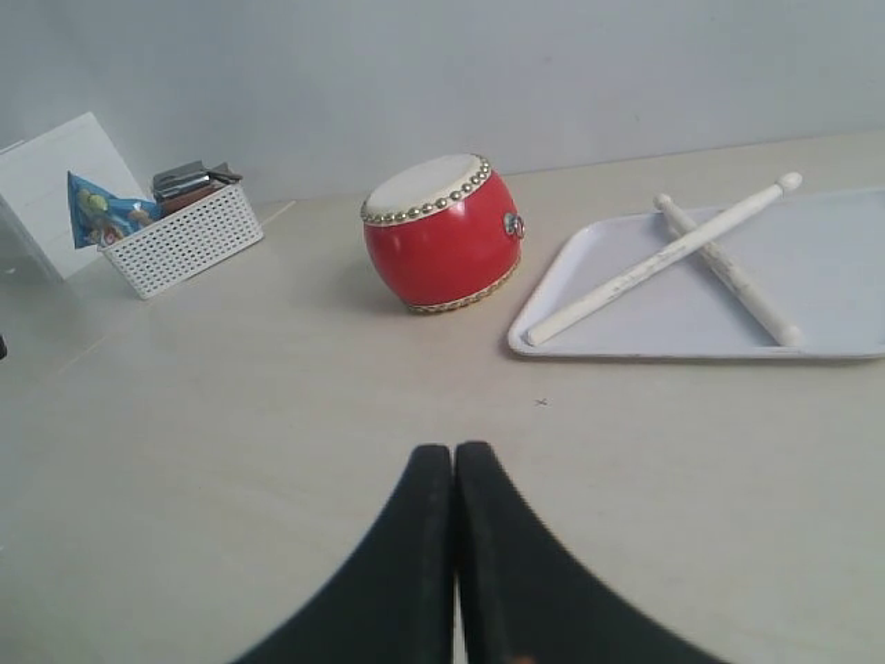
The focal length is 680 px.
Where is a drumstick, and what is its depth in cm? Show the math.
Pixel: (751, 206)
Endpoints: (527, 340), (800, 177)
Apparent size = √((800 − 527)² + (340 − 177)²) = 318 px
True size ≈ 23.1 cm
Depth = focal length × true size / apparent size = 680 × 23.1 / 318 = 49.4 cm
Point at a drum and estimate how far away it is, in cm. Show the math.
Pixel: (444, 228)
Endpoints: (376, 268), (511, 201)
Apparent size = √((511 − 376)² + (268 − 201)²) = 151 px
True size ≈ 13.4 cm
Depth = focal length × true size / apparent size = 680 × 13.4 / 151 = 60.3 cm
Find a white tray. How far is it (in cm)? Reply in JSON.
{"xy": [812, 249], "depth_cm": 48.5}
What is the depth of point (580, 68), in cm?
72.5
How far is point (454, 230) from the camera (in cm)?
56.8
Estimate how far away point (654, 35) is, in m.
0.661
